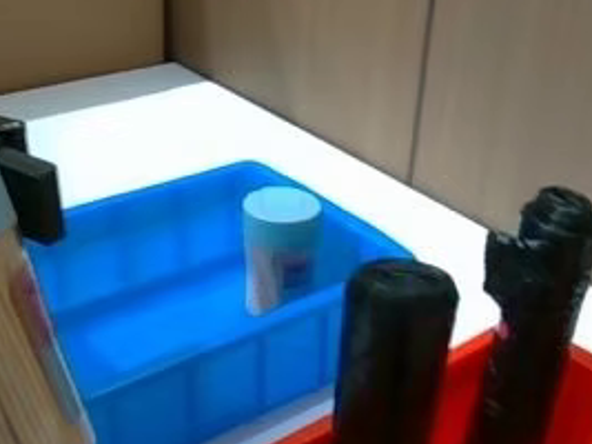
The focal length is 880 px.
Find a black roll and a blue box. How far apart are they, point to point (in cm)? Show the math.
Black roll: at (402, 300), depth ≈ 32.7 cm
Blue box: at (171, 360), depth ≈ 43.7 cm
Difference in the image plane ≈ 11.1 cm
Depth difference = 43.7 - 32.7 = 11.0 cm
Distance = √(difference in the image plane² + depth difference²) = √(11.1² + 11.0²) = 15.6 cm
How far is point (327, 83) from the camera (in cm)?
81.7
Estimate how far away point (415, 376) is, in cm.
34.4
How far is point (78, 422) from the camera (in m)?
0.209
